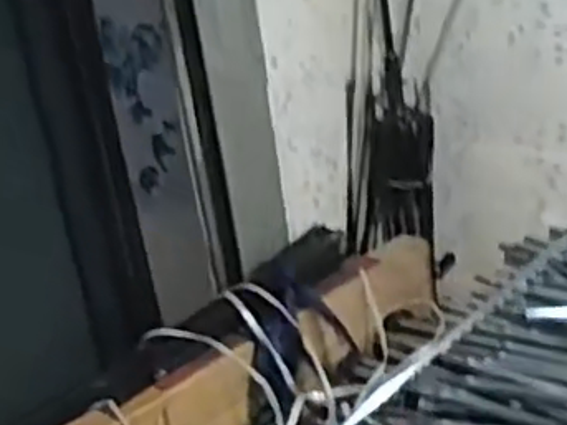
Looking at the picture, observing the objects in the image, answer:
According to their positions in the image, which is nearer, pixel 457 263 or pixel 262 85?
pixel 262 85

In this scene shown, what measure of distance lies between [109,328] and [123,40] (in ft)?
1.196

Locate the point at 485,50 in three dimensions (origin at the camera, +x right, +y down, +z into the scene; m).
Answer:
(0.202, -0.162, 0.961)

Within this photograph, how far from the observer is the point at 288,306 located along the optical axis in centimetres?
86.2

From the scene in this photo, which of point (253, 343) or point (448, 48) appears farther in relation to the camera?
point (448, 48)

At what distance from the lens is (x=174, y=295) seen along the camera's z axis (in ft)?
3.734

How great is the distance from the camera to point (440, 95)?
3.327 ft

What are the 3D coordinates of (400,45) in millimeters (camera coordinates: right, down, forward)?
(122, -172, 995)

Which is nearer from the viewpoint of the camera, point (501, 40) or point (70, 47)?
point (501, 40)

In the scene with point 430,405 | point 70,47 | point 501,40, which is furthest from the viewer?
point 70,47

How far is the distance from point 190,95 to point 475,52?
0.980 ft

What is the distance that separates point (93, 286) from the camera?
117.0 cm

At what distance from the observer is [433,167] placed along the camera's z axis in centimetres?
105.3

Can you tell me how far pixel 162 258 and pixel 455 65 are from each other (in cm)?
40.2

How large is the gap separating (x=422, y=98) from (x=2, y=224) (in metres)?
0.934

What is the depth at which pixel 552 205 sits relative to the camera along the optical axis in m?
0.971

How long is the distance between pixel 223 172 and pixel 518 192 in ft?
1.057

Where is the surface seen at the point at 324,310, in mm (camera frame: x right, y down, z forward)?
(38, 90, 880)

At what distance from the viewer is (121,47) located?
3.347ft

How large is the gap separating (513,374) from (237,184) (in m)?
0.301

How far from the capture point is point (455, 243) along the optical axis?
1.076 metres

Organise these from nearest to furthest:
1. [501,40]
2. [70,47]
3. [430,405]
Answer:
[430,405], [501,40], [70,47]

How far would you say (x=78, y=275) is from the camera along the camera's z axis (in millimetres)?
1161
